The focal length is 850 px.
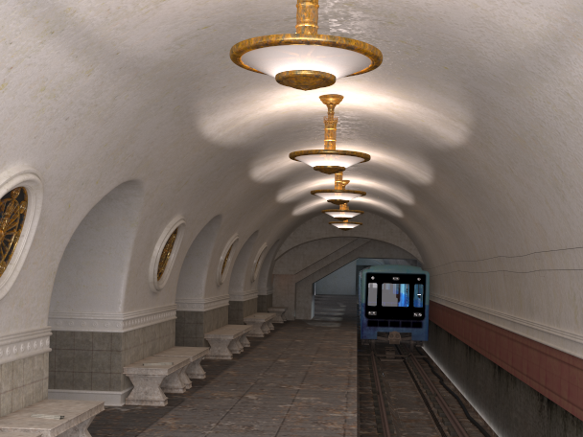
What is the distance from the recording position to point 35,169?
23.5ft

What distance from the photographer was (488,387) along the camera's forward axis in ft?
53.2

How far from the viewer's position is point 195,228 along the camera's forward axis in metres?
14.5

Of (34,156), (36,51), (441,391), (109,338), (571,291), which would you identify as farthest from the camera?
(441,391)

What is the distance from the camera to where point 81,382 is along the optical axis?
36.9 feet

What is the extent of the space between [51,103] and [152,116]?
208 centimetres

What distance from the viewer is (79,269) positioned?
11308 mm

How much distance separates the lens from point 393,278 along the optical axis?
27.0 meters

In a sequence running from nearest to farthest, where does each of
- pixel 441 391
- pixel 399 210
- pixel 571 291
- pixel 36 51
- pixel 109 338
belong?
1. pixel 36 51
2. pixel 571 291
3. pixel 109 338
4. pixel 441 391
5. pixel 399 210

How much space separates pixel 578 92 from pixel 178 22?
3.10 m

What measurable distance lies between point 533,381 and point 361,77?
515cm

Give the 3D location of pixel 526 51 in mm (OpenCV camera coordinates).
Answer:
(1771, -1255, 6441)

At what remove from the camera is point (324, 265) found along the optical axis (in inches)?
1231

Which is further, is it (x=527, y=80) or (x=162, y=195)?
(x=162, y=195)

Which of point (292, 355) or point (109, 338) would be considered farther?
point (292, 355)

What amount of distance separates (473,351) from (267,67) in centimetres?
1412

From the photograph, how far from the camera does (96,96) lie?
23.5ft

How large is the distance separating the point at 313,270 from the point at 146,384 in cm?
2016

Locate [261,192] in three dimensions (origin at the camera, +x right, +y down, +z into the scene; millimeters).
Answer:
(-614, -532, 17450)

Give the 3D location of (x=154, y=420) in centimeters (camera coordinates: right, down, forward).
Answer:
(-165, 244, 1019)

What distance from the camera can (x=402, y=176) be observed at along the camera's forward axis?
1687 cm

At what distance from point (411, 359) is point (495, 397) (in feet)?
38.1
